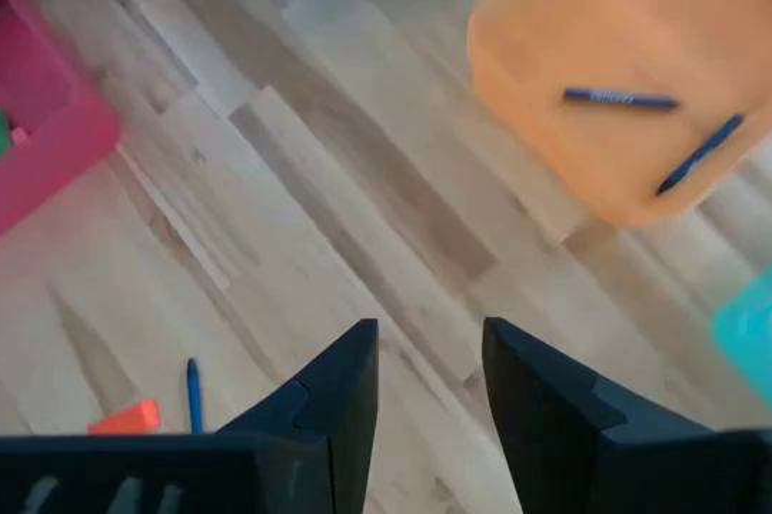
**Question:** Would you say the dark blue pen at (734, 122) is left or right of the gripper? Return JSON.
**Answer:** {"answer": "right"}

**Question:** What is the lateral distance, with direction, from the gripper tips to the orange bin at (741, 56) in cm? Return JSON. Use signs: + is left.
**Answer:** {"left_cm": -26.0}

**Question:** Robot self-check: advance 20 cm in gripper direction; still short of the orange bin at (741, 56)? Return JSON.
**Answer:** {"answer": true}

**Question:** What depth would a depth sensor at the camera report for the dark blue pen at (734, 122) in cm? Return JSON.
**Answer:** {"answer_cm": 34.6}

